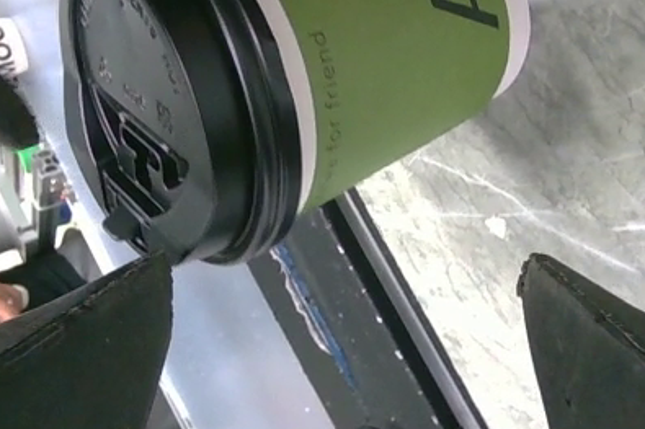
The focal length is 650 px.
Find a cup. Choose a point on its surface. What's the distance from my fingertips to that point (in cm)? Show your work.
Where the fingertips would meet: at (347, 268), depth: about 14.9 cm
Cup: at (257, 66), depth: about 12.9 cm
Forward = object depth - fingertip depth = 12.9 - 14.9 = -2.0 cm
Right of the fingertips: about -1.7 cm
Down from the fingertips: about -4.3 cm
Total distance = sqrt(forward^2 + right^2 + down^2) = sqrt((-2.0)^2 + (-1.7)^2 + (-4.3)^2) = 5.0 cm
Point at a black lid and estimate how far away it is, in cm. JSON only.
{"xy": [178, 98], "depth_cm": 13.0}
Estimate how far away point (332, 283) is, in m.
0.36
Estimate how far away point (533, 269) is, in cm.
14.2
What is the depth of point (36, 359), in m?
0.09
